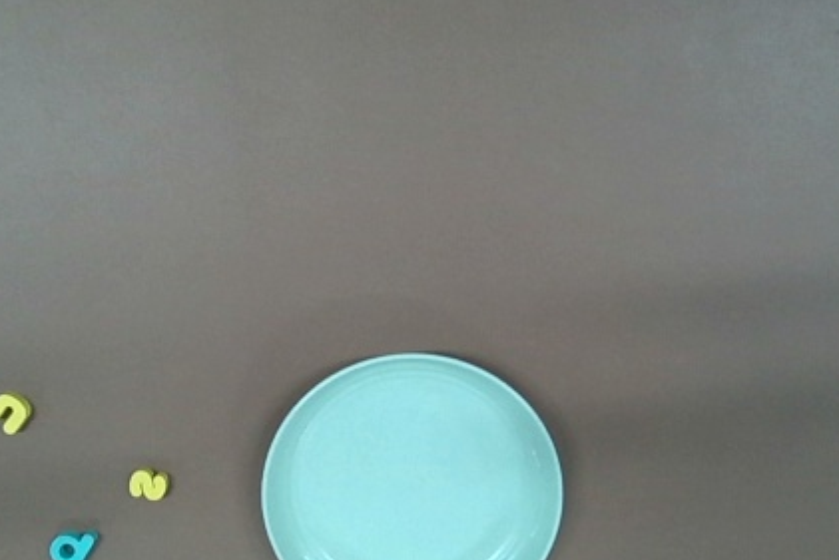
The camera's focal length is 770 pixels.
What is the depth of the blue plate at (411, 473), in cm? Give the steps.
Real size ≈ 19.7 cm
Opposite edges: (264, 494), (560, 494)
Size in pixels = 560 - 264 = 296 px
Distance = focal length · real size / size in pixels = 770 · 19.7 / 296 = 51.2 cm
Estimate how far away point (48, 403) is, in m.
0.521
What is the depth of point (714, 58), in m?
0.470
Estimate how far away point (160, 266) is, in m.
0.500
